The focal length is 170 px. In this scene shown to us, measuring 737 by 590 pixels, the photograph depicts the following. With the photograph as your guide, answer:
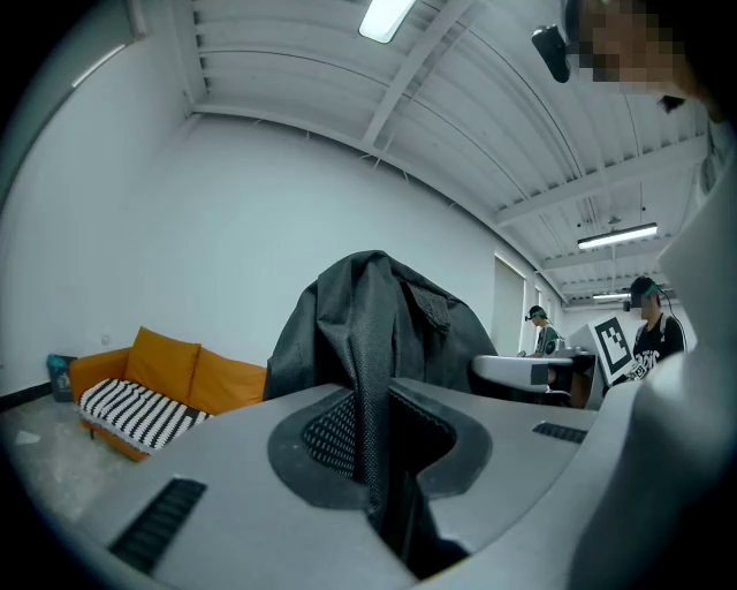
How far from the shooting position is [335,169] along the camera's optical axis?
1.355 m

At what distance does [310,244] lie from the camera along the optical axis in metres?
1.253

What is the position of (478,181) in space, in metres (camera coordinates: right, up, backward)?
(1.199, 1.232, -1.512)

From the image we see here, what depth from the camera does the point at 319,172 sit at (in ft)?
4.266

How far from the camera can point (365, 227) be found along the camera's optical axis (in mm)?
1426

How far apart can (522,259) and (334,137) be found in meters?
3.359

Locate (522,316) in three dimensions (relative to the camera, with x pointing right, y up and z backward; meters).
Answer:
(2.853, -0.406, -2.597)

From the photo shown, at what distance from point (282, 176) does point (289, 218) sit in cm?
39.6

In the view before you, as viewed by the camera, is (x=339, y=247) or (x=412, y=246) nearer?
(x=339, y=247)

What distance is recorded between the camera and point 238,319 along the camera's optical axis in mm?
1027

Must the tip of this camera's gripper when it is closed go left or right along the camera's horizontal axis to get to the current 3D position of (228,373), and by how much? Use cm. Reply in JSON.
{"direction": "left", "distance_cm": 88.3}

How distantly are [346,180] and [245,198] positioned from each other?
33.54 inches

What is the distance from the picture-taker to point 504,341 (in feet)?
7.457

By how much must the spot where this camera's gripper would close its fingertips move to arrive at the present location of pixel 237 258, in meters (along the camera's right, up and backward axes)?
(-0.927, 0.306, -0.937)

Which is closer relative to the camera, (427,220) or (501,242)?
(427,220)

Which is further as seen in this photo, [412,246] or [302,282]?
[412,246]

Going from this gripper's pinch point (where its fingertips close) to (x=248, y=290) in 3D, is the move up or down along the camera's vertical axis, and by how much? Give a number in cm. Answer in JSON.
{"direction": "up", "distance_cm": 7.8}

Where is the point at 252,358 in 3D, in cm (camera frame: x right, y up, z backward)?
(-79.9, -44.7, -103.7)

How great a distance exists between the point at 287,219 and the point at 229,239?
0.449m

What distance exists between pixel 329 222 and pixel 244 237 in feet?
2.150

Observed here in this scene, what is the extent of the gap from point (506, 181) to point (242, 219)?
8.221ft

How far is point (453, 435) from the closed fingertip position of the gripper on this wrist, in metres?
0.060

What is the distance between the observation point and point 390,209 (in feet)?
5.018

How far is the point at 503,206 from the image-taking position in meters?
1.722

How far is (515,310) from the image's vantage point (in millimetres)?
2478
